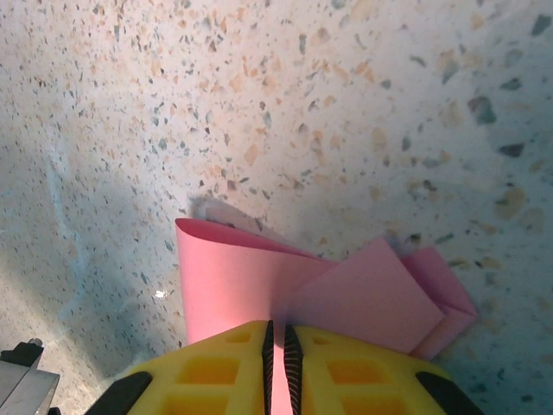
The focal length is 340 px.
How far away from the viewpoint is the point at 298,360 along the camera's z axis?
73 mm

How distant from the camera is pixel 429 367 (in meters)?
0.064

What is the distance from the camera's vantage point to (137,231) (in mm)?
126

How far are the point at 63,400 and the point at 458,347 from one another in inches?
12.39

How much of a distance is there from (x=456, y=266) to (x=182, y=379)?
0.183 ft

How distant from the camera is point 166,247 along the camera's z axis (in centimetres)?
11.8

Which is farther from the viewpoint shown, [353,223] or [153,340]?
[153,340]

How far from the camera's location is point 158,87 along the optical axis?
97 mm

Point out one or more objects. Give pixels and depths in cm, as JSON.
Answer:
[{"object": "paper plane", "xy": [363, 294], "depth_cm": 7.5}]

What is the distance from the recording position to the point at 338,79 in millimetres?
66

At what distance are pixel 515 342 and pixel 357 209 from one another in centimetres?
3.7

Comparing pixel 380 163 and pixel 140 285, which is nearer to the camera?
pixel 380 163

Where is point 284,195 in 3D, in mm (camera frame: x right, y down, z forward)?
(2, -4, 81)

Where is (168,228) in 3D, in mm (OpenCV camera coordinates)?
(-36, 6, 113)

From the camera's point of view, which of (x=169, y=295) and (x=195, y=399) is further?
(x=169, y=295)

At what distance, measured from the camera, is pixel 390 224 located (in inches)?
2.66

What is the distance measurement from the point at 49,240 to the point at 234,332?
0.509ft

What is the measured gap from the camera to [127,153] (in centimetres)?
11.5
